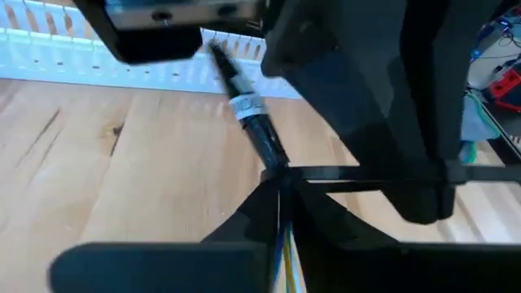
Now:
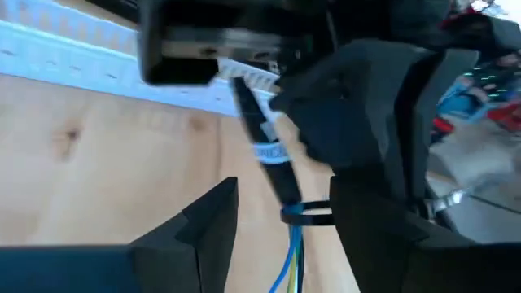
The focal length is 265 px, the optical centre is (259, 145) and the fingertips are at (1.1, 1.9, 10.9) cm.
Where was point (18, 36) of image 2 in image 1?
[66, 48]
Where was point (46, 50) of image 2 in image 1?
[89, 56]
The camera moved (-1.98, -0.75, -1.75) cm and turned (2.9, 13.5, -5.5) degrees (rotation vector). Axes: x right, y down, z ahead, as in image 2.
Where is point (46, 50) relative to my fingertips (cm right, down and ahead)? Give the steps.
Match in image 1: (89, 56)
Lens distortion: small
Corrected for the turn = (89, 56) rotated by (-2.9, -13.5, 5.5) degrees = (-1, 32)
Shift in x = -1 - 46 = -47 px
Pixels from centre = -1 - 259 = -260 px
Depth = (focal length × move right - pixels from centre × move ahead) / shift = (265 × (-1.98) - (-260) × (-1.75)) / (-47) = (-524.7 - 455) / (-47) = -979.7 / (-47) = 20.8 cm
Right of the camera ≈ -16.9 cm
Down from the camera ≈ -7.6 cm
From the fingertips = (right, down, depth) - fingertips = (-16.9, -7.6, 20.8) - (1.1, 1.9, 10.9) = (-18.0, -9.5, 9.9) cm
Would the fingertips close on that exact spot? no
